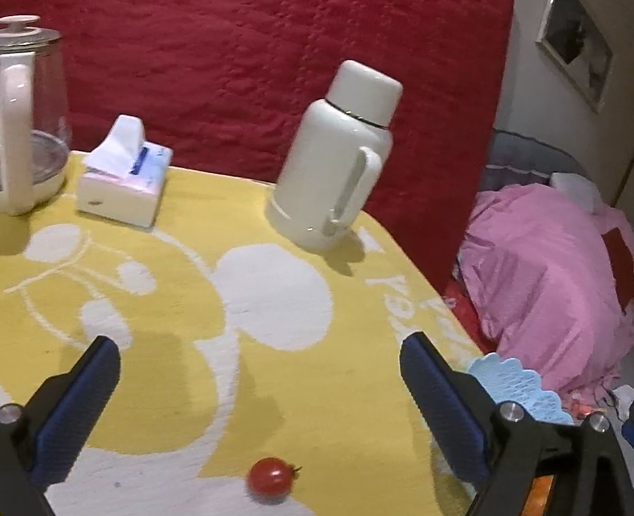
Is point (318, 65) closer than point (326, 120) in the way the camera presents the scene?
No

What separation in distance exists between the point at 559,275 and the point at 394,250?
2.803 ft

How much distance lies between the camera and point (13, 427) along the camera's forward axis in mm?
50

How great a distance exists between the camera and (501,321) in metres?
1.173

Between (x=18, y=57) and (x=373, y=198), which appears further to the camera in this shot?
(x=373, y=198)

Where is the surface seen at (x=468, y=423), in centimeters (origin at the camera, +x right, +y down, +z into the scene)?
(3.8, 4.0, 7.5)

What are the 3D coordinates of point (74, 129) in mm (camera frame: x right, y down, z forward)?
(-589, -316, 690)

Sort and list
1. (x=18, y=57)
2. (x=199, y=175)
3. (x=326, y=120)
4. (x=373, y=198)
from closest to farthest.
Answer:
1. (x=18, y=57)
2. (x=326, y=120)
3. (x=199, y=175)
4. (x=373, y=198)

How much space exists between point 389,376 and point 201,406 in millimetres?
196

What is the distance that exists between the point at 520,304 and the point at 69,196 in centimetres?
131.0

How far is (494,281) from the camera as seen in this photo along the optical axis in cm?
127.0

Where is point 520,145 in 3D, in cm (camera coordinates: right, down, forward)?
(105.5, -53.6, 153.9)

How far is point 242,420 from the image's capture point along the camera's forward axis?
0.825ft

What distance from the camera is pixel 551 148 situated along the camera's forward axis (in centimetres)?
168.9

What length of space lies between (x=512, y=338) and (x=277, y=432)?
1.095 meters

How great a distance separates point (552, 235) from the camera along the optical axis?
122.8cm

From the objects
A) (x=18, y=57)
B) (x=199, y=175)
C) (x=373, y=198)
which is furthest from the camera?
(x=373, y=198)

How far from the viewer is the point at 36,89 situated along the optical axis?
9.71 inches

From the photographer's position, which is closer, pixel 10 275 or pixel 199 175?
pixel 10 275

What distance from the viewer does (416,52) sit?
3.210ft

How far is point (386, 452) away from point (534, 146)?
1.899 meters

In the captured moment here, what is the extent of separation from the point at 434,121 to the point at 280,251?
0.907 meters

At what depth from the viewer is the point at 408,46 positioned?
960mm
